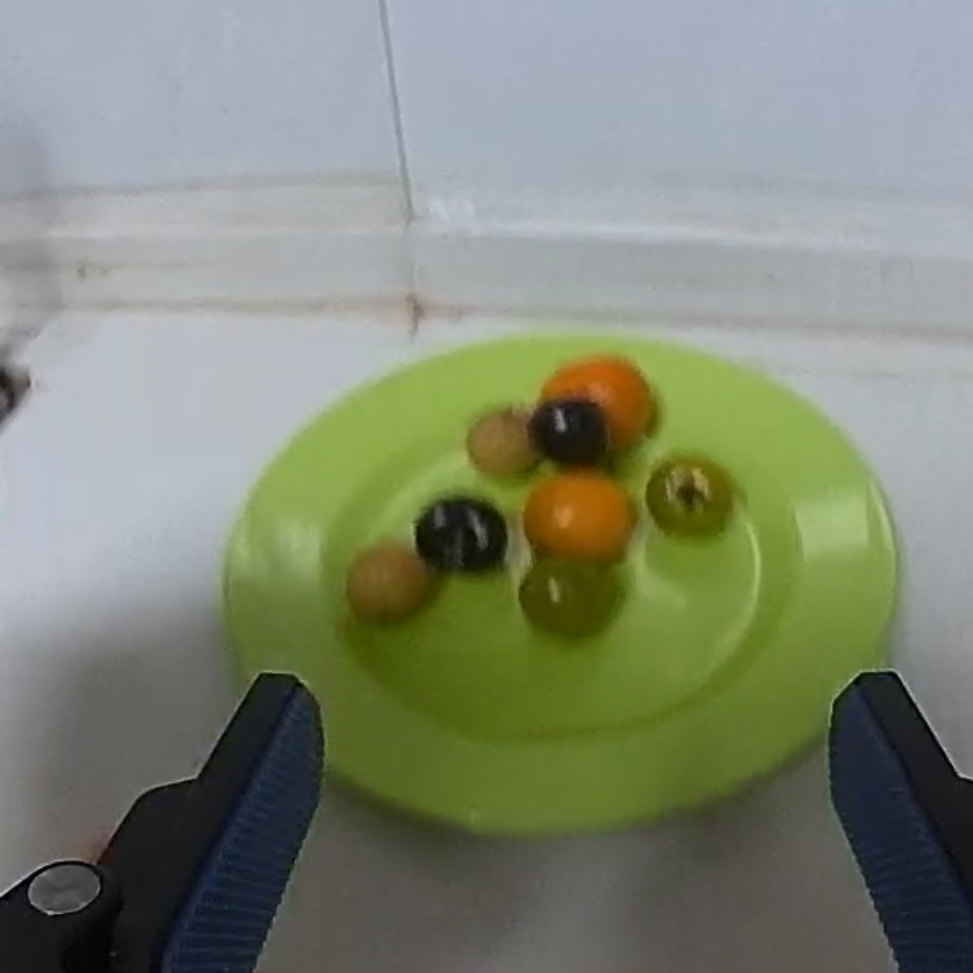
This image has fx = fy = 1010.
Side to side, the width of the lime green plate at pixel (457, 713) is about 21 cm.
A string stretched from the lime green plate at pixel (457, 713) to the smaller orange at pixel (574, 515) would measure 7 cm.
